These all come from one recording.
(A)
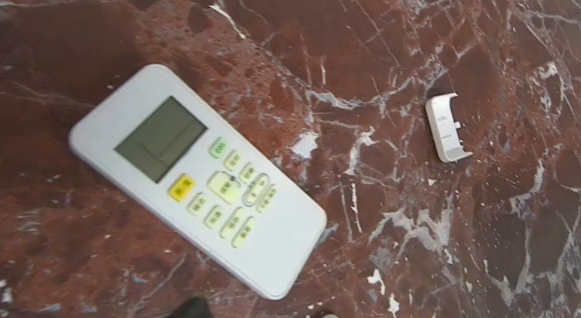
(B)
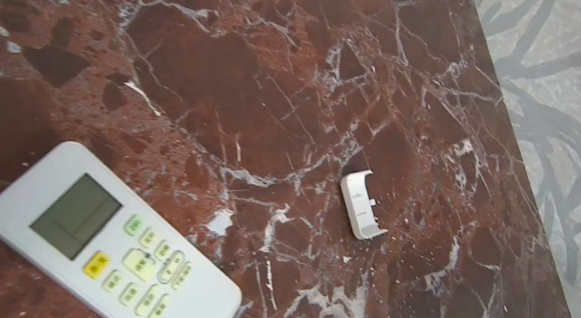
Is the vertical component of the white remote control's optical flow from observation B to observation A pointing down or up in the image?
up
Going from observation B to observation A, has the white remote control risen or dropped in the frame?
risen
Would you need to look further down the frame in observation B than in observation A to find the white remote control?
yes
